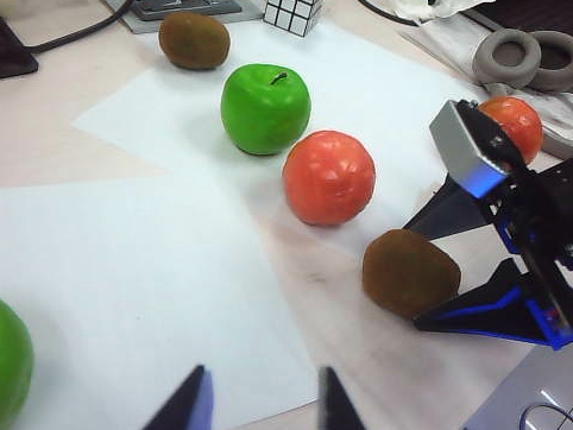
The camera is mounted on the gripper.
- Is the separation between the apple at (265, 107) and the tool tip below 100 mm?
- No
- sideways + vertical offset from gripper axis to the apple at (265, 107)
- Left 37 mm and down 101 mm
